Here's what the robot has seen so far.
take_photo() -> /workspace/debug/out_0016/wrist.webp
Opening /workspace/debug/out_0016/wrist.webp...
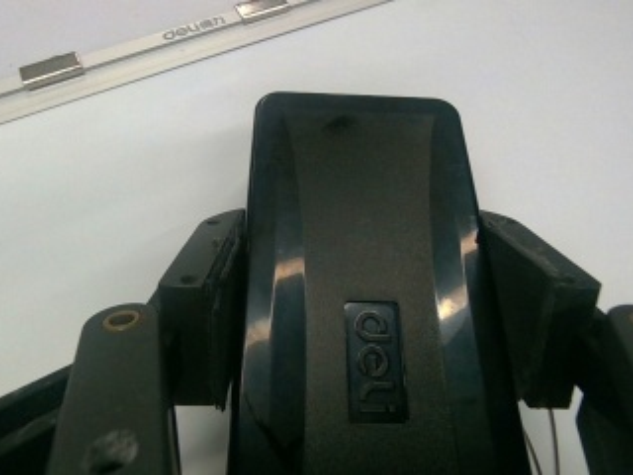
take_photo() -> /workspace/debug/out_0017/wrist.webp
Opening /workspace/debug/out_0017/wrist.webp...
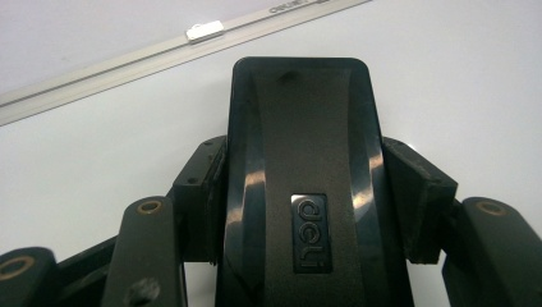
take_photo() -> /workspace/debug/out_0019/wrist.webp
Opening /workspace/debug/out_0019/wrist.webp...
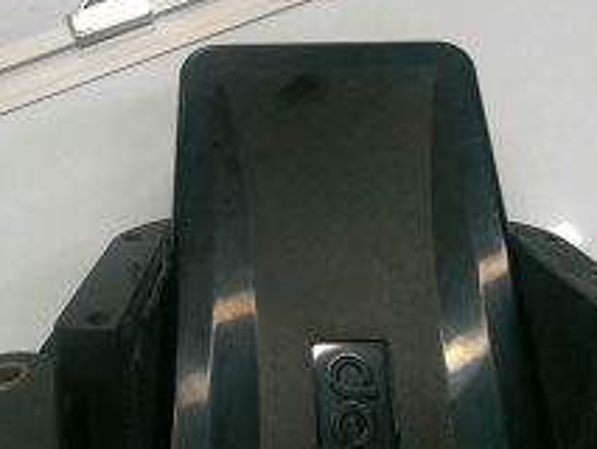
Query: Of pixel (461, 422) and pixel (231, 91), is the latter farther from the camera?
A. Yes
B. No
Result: A. Yes
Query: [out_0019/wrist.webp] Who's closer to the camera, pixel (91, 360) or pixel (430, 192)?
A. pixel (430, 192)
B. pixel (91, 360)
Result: B. pixel (91, 360)
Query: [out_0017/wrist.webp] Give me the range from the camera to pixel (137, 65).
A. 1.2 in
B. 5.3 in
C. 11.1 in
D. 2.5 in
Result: B. 5.3 in
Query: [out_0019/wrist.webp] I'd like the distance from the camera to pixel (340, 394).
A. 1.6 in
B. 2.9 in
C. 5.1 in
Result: B. 2.9 in
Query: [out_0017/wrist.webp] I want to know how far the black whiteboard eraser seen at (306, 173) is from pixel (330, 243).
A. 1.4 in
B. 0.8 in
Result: B. 0.8 in
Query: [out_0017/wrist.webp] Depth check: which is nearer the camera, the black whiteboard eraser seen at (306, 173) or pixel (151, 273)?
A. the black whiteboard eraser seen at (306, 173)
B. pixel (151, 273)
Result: B. pixel (151, 273)
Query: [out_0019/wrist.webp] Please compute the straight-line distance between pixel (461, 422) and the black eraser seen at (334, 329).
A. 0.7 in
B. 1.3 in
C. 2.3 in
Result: A. 0.7 in
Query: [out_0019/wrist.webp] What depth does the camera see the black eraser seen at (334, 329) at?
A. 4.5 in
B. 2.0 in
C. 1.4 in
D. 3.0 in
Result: D. 3.0 in
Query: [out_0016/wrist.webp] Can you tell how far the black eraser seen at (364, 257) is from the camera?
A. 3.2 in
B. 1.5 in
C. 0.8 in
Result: A. 3.2 in
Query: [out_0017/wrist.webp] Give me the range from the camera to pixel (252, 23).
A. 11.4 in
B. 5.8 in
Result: B. 5.8 in
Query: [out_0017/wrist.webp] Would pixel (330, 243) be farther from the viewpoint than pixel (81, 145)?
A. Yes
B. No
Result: B. No
